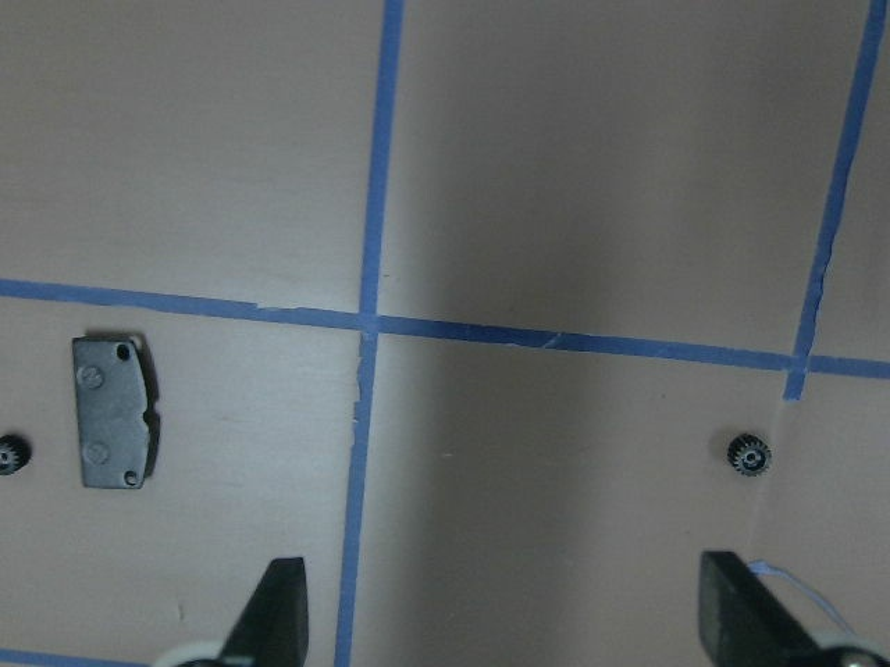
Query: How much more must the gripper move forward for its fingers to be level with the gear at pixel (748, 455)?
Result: roughly 20.7 centimeters
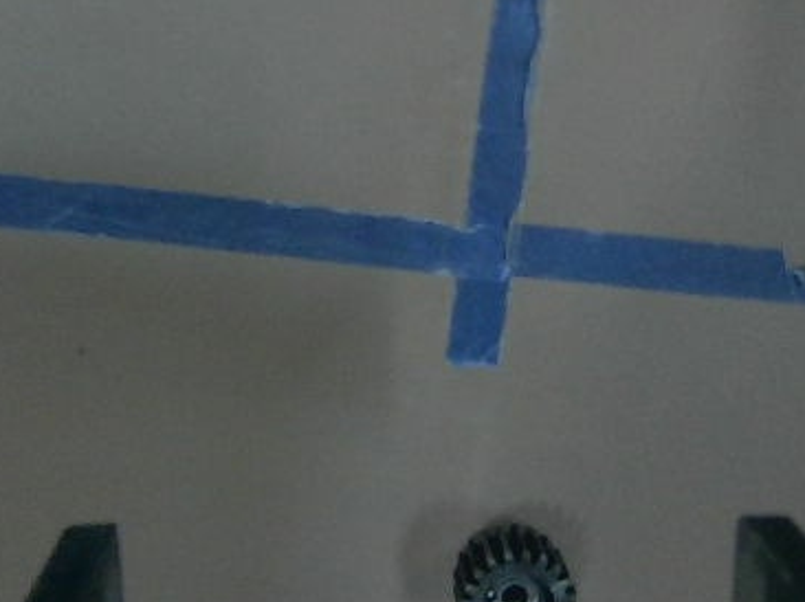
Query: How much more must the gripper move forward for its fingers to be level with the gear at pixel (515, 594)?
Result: roughly 2.9 centimeters
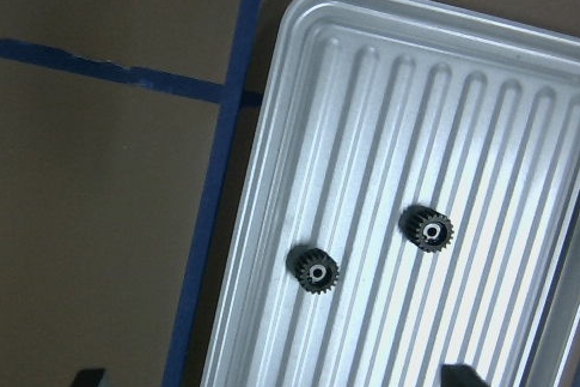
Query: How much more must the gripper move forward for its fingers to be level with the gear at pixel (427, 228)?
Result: roughly 13.3 centimeters
